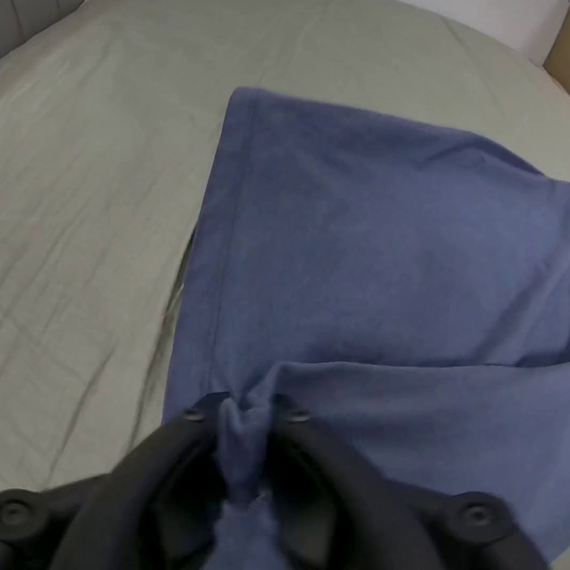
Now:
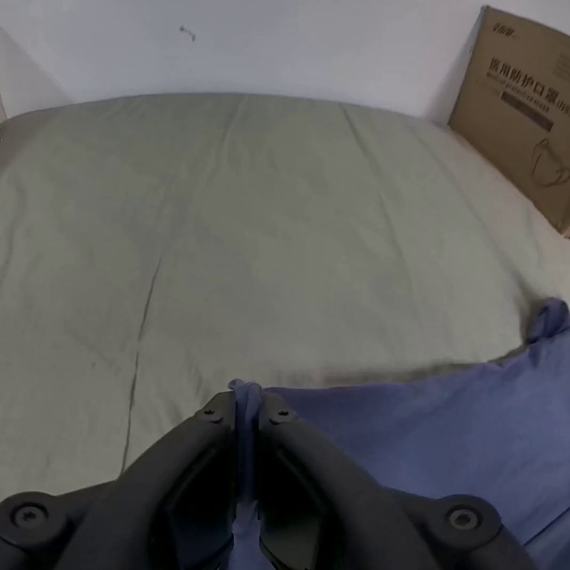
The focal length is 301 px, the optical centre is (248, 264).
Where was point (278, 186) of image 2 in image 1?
[381, 44]
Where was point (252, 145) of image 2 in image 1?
[353, 17]
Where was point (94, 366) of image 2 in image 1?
[184, 126]
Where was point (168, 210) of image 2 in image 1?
[272, 38]
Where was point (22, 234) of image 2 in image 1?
[114, 50]
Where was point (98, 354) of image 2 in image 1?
[190, 118]
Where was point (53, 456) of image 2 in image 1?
[110, 204]
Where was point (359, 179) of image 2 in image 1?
[458, 63]
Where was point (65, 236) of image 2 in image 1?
[162, 48]
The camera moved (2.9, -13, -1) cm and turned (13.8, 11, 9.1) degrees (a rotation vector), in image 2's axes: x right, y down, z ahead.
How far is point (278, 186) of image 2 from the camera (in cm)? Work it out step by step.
Match in image 1: (381, 44)
Lens distortion: too large to triangulate
Depth by eye ≈ 43.1 cm
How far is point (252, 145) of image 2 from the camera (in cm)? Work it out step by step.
Match in image 1: (353, 17)
Lens distortion: too large to triangulate
Depth by eye ≈ 51.9 cm
